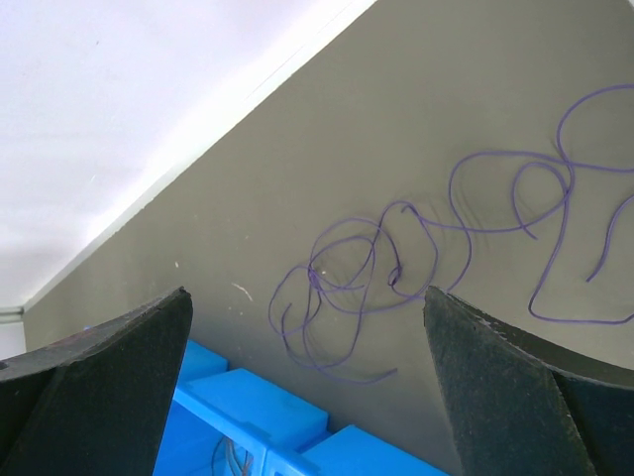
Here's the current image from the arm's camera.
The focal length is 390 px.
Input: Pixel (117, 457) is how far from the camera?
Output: About 0.092 metres.
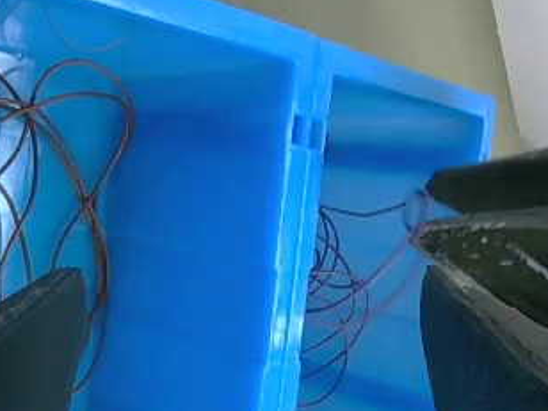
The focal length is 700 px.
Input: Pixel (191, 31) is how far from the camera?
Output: About 0.220 metres.
